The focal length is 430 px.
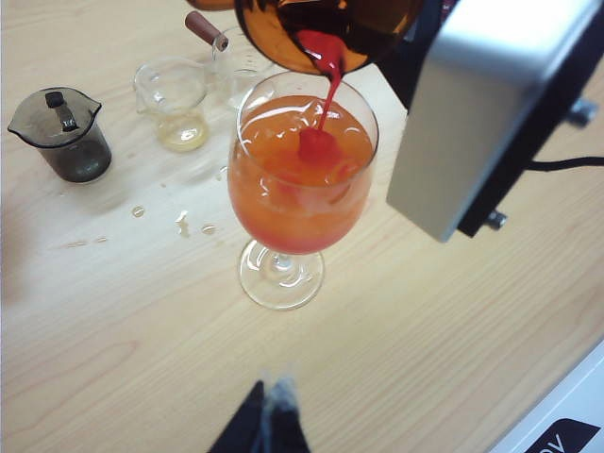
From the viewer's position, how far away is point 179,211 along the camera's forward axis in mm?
381

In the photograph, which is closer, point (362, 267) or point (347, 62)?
point (347, 62)

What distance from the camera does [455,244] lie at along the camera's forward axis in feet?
1.316

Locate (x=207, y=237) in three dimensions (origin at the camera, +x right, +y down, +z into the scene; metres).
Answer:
(-0.090, 0.008, 0.374)

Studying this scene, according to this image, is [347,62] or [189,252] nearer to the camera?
[347,62]

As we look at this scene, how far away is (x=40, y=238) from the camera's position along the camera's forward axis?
0.357 metres

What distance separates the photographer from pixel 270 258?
1.216ft

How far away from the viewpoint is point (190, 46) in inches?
18.14

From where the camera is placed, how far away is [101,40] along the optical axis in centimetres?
45.0

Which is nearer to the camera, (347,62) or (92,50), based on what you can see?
(347,62)

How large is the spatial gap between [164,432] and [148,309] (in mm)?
92

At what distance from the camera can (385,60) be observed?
165 millimetres

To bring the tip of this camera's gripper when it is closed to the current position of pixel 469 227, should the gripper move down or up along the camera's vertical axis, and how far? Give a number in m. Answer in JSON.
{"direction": "up", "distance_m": 0.038}

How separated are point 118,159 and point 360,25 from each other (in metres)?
0.313

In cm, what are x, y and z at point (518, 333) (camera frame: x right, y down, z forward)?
(18.0, 9.2, 37.3)

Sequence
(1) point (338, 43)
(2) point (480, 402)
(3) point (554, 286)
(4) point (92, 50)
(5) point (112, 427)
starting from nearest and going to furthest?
(1) point (338, 43)
(5) point (112, 427)
(2) point (480, 402)
(3) point (554, 286)
(4) point (92, 50)

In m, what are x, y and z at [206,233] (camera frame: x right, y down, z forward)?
(-0.091, 0.005, 0.376)

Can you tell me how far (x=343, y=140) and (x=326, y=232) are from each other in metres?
0.045

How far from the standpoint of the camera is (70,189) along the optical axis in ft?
1.238

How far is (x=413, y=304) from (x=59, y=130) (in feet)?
1.137

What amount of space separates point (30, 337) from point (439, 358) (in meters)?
0.320

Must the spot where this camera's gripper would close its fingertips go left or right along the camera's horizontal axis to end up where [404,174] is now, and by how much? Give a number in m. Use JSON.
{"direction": "right", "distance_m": 0.035}

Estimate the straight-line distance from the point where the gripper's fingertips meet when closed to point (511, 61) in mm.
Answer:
85

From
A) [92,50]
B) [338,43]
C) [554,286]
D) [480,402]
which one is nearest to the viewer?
[338,43]

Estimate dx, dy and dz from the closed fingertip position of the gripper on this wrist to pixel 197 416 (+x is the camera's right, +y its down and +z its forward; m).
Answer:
(-0.073, 0.101, 0.221)

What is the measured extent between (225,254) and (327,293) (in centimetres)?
9.4

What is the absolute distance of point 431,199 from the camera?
116 mm
